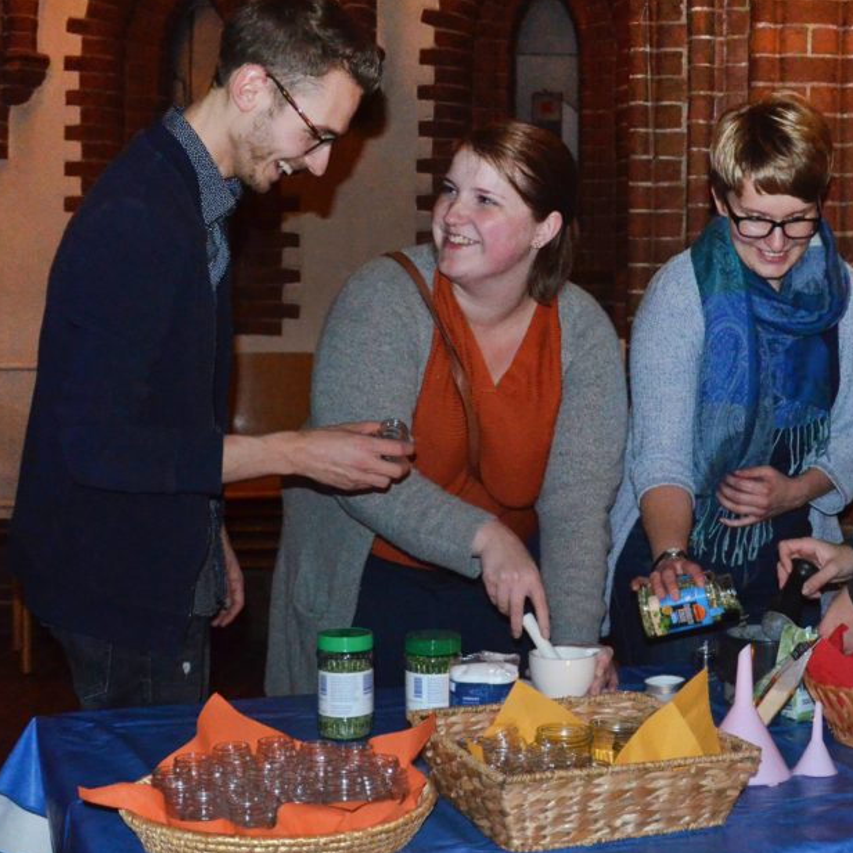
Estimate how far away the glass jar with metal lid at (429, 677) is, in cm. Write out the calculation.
Endpoints: (432, 629), (432, 710)
True span ~ 11.8 cm
Apparent span = 710 - 629 = 81 px
Focal length ~ 1470 px
Distance from the camera = focal length * true span / apparent span = 1470 * 11.8 / 81 = 214.1 cm
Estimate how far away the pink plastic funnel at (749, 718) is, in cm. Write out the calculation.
Endpoints: (738, 654), (778, 785)
True span ~ 18.5 cm
Apparent span = sqrt((778 - 738)**2 + (785 - 654)**2) = 137 px
Distance from the camera = focal length * true span / apparent span = 1470 * 18.5 / 137 = 198.5 cm
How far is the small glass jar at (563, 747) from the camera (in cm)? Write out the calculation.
Endpoints: (535, 746), (590, 746)
True span ~ 6.9 cm
Apparent span = 590 - 535 = 55 px
Distance from the camera = focal length * true span / apparent span = 1470 * 6.9 / 55 = 184.4 cm
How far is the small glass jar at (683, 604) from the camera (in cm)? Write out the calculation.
Endpoints: (638, 614), (736, 592)
True span ~ 16.3 cm
Apparent span = sqrt((736 - 638)**2 + (614 - 592)**2) = 100 px
Distance from the camera = focal length * true span / apparent span = 1470 * 16.3 / 100 = 239.6 cm
